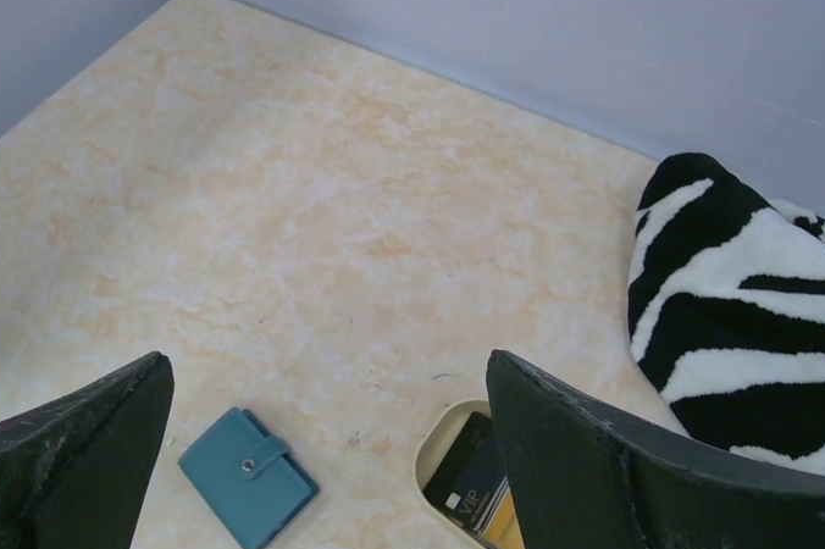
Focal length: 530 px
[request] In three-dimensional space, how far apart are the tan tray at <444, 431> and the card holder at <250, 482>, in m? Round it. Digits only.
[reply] 0.17
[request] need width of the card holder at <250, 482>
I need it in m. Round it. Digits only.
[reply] 0.08
